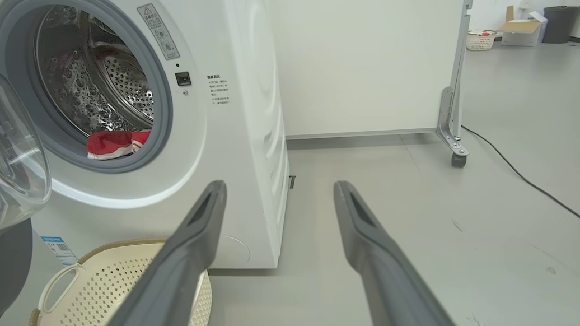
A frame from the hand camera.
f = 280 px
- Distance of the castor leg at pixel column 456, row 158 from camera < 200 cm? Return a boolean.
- True
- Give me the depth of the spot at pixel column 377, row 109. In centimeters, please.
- 99.4 cm.
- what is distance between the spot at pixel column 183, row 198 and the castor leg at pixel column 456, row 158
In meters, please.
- 0.835 m.
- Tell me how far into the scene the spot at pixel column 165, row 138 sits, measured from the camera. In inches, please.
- 18.6 in.
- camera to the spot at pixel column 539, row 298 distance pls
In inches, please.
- 19.4 in.
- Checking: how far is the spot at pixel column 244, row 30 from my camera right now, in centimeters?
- 46.5 cm.
